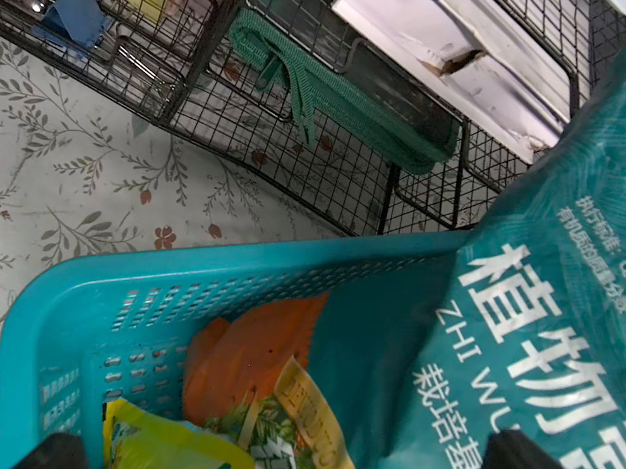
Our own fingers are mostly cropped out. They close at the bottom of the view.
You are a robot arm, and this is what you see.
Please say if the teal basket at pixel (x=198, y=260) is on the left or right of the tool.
left
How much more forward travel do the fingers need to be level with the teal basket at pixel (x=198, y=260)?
112 mm
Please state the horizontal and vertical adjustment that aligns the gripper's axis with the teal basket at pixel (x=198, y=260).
left 39 mm, then down 25 mm
